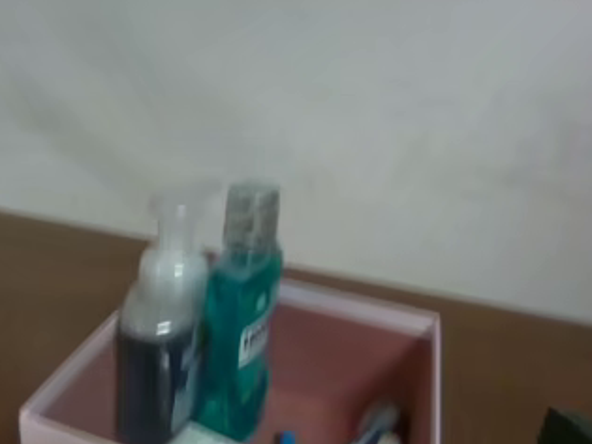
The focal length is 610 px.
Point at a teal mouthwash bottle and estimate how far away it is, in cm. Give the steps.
Location: (247, 268)
Edge pixels: (206, 306), (271, 313)
Apparent span = √((271 - 206)² + (313 - 306)²) = 65 px
True span ≈ 4.1 cm
Depth = focal length × true span / apparent span = 610 × 4.1 / 65 = 38.5 cm
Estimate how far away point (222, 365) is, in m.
0.375
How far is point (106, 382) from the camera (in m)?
0.372
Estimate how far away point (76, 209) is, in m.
0.721
